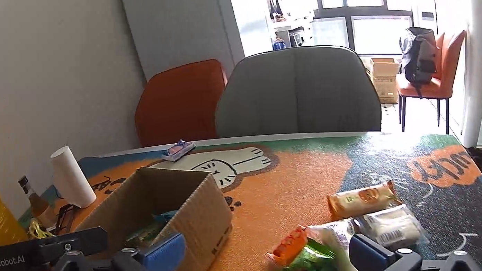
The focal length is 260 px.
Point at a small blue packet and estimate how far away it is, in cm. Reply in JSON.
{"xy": [179, 150], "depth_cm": 60.5}
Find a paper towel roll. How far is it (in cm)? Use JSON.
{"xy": [73, 182], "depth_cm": 46.7}
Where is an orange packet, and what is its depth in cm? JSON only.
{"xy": [361, 199], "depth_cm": 33.6}
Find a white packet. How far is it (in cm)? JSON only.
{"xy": [393, 225], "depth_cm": 28.1}
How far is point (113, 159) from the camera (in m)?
0.703
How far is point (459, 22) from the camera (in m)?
1.200
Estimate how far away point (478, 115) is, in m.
1.328
